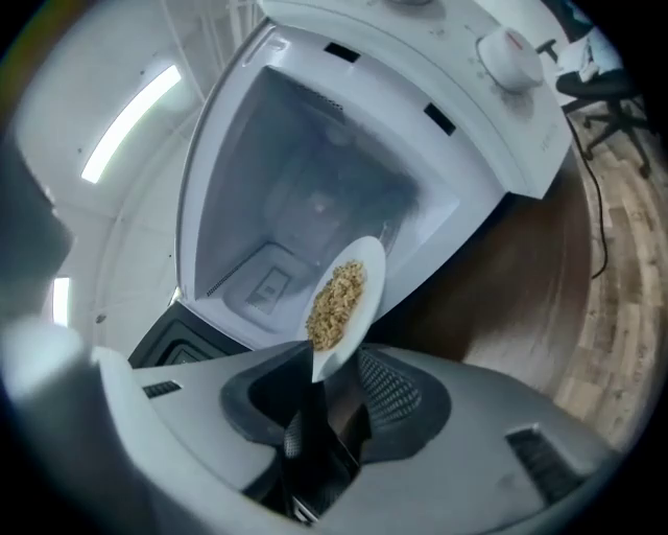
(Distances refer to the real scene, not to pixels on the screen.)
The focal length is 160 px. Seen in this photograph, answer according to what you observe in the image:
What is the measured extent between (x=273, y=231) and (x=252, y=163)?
0.841ft

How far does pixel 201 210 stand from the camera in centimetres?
11.6

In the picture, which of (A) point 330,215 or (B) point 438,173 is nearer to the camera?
(B) point 438,173

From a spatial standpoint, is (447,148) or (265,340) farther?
(265,340)

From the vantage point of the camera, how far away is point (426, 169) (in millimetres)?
92

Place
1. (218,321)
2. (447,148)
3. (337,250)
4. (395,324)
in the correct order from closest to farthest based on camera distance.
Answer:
(447,148), (395,324), (218,321), (337,250)

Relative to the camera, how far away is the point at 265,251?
1.215ft

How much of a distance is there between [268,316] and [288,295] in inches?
2.91

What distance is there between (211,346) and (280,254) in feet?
0.893

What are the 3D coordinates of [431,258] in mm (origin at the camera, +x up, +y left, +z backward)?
(5, -79, -116)

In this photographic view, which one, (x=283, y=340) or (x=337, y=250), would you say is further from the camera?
(x=337, y=250)

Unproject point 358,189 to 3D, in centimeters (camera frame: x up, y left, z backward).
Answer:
(16.2, -5.2, -32.0)

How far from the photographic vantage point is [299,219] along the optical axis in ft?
1.243

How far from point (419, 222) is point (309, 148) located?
24.9 centimetres

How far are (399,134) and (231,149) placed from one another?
129 millimetres

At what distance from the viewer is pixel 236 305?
0.235 metres

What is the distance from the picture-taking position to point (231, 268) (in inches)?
10.17

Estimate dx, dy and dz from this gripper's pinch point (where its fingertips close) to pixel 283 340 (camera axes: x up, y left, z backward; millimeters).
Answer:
(-65, 73, -120)

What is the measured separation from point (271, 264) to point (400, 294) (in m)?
0.321

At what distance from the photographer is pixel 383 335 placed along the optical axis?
0.158 meters

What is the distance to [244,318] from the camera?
222mm

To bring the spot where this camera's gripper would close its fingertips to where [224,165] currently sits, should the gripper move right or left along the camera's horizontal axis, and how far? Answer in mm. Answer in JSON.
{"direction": "left", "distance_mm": 87}

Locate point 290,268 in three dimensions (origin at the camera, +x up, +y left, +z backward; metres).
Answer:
(-0.009, 0.115, -0.402)

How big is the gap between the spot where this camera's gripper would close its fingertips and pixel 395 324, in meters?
0.085

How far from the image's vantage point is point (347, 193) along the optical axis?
332mm

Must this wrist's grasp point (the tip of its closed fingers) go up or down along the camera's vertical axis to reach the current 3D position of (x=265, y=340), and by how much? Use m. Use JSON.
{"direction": "down", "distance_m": 0.060}

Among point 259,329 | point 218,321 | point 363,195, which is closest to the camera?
point 218,321
